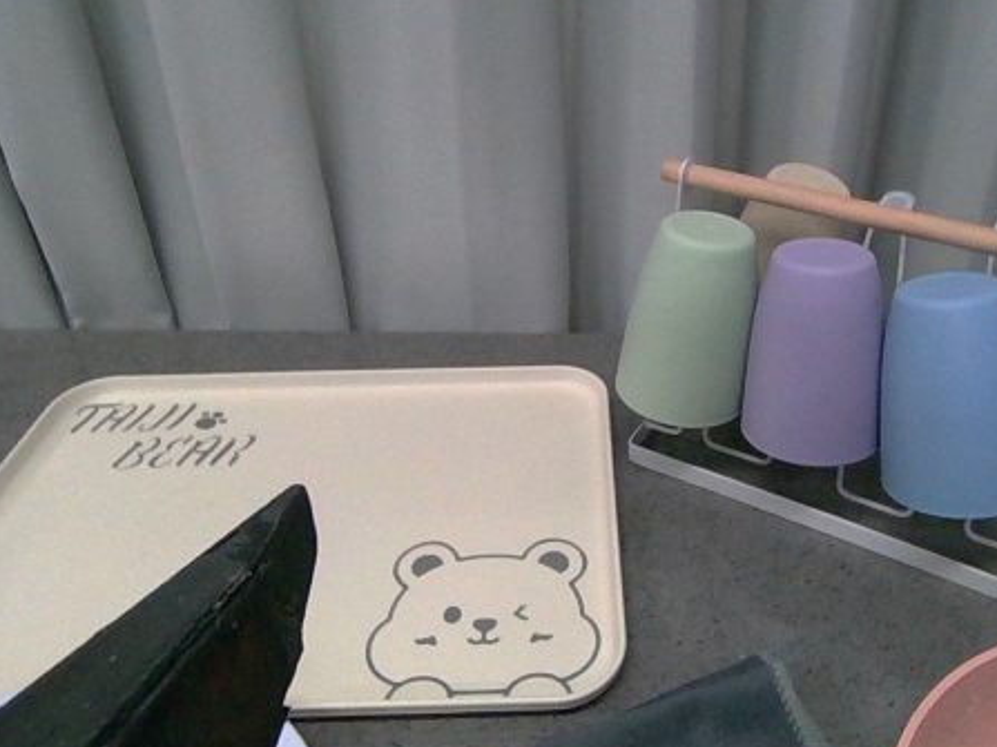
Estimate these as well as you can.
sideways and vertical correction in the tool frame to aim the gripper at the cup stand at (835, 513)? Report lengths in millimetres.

Right 131mm and down 285mm.

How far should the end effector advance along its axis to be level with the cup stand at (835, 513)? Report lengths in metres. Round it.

Approx. 0.30m.

